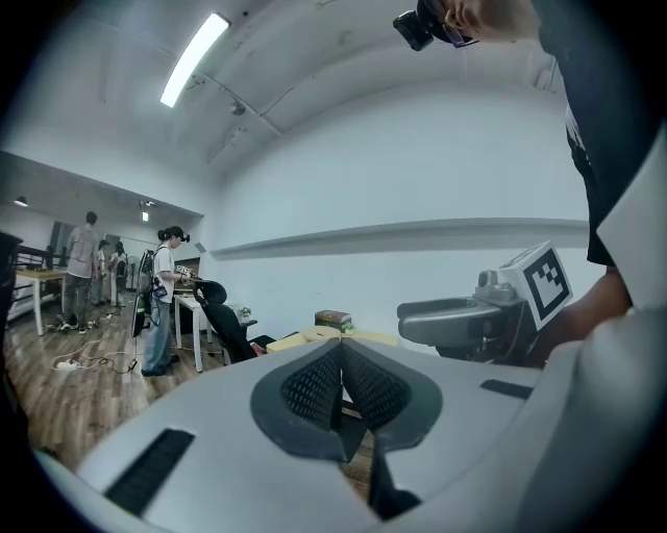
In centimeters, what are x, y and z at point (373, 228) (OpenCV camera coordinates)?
(27.1, -25.7, 108.7)

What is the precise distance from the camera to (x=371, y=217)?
3.414 feet

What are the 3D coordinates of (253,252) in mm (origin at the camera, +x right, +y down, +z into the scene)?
(-994, -148, 1789)

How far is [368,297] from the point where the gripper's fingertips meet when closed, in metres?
1.073

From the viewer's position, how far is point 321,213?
1.231 metres

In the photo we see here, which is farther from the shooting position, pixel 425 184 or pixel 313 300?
pixel 313 300

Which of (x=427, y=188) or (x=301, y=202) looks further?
(x=301, y=202)

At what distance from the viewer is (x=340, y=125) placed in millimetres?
1291

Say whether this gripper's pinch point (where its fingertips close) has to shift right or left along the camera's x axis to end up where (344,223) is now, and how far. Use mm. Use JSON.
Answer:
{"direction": "right", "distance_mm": 58}

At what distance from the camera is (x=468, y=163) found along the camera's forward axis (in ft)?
2.517

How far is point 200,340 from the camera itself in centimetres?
175.9

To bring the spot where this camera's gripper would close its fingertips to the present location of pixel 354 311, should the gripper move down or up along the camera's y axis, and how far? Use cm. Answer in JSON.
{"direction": "down", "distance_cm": 30.9}

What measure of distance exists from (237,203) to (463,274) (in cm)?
261.3

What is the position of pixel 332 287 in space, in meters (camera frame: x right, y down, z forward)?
(-0.020, 0.191, 1.274)

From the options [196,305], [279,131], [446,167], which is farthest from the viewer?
[279,131]

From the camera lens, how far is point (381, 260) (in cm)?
113.0

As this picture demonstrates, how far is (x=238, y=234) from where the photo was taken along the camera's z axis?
5.793 feet

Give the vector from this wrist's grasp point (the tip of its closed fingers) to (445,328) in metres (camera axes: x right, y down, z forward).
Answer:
(0.084, 0.000, 0.001)

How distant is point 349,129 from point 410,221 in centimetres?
111.9

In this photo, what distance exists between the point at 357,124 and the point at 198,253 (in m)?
3.144

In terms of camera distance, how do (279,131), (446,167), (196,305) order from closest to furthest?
(446,167) → (196,305) → (279,131)

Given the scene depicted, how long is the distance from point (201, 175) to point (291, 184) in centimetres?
196.1

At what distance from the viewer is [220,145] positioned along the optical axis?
1.763 m

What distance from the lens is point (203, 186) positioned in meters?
1.999

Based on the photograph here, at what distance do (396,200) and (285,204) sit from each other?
102.8cm

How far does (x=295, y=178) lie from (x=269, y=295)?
123.5 cm

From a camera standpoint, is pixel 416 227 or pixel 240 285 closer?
pixel 416 227
